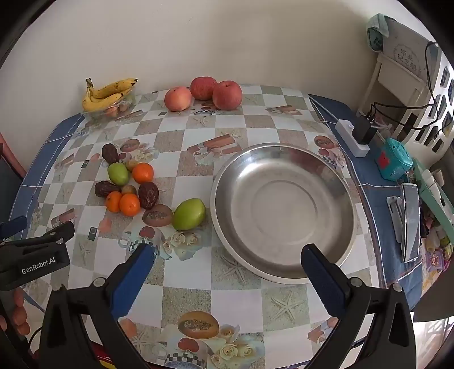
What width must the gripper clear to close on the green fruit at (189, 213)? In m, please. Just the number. 0.049
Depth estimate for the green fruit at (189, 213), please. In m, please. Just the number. 0.230
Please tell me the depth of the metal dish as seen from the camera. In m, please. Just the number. 0.275
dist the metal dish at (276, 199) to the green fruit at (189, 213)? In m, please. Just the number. 0.140
